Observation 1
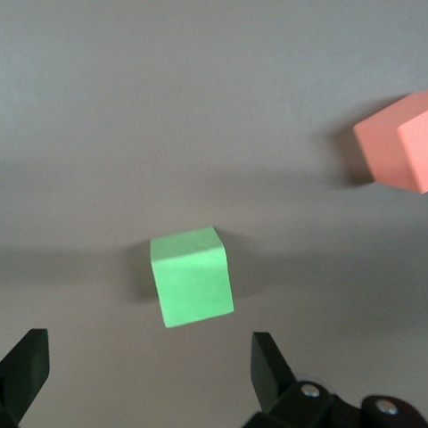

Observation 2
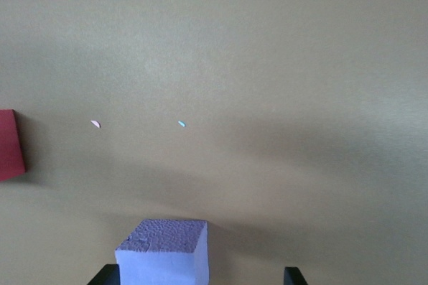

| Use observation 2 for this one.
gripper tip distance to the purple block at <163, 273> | 5.5 cm |
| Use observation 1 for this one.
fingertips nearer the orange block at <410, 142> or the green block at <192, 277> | The green block |
